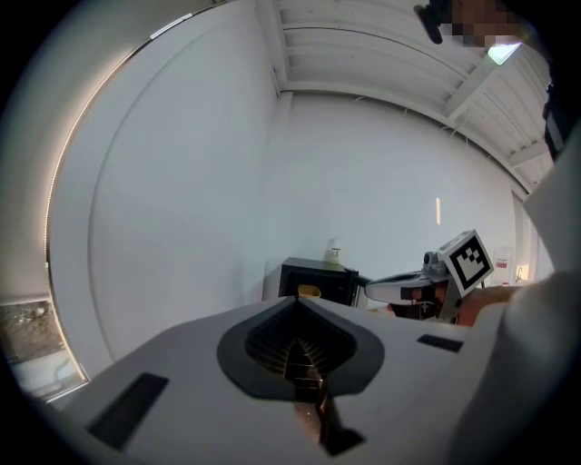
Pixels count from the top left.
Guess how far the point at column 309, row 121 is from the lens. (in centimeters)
Its depth is about 109.1 centimeters.

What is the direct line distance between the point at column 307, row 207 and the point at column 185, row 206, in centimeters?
Somewhere around 79.2 centimeters.

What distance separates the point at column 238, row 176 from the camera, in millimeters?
The camera is 740 millimeters from the point at column 238, row 176.

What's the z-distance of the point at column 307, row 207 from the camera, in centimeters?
The depth is 102.9 centimeters.

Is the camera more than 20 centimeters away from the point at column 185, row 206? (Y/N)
Y

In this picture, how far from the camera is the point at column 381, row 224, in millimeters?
970 millimeters or so.

